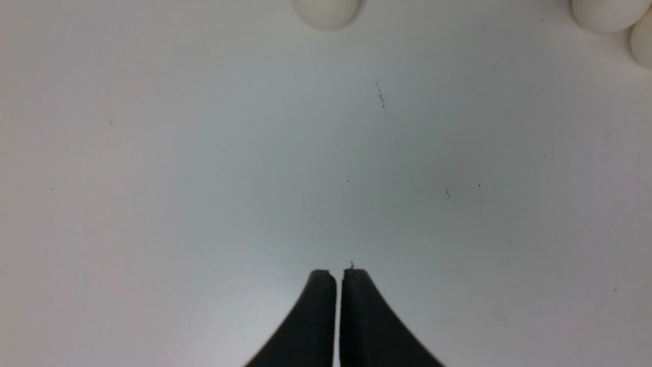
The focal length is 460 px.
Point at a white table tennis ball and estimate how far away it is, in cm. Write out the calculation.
Location: (327, 19)
Edges: (298, 15), (353, 15)
Size in the image = 353 − 298 = 55 px
Physical size ≈ 3.3 cm
Distance from the camera = focal length × physical size ÷ size in the image = 460 × 3.3 ÷ 55 = 27.6 cm
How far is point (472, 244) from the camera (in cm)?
27.2
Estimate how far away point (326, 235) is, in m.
0.276
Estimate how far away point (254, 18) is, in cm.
29.1
